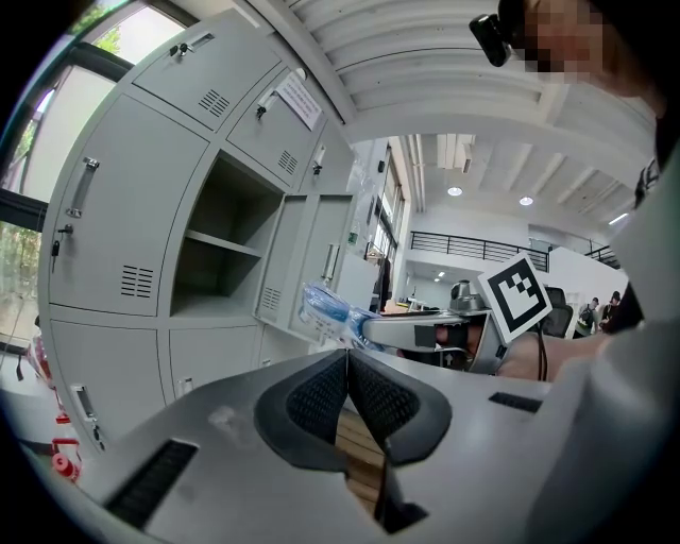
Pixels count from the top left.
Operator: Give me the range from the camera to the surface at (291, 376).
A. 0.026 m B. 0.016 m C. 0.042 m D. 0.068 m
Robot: D.
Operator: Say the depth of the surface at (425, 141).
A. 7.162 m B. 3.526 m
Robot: B.
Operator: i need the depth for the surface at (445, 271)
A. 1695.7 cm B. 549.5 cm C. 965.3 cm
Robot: B.
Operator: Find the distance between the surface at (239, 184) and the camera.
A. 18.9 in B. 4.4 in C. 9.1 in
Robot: A.
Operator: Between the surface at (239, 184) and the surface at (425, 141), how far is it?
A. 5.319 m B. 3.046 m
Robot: A.
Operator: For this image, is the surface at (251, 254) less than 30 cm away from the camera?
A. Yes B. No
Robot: B.
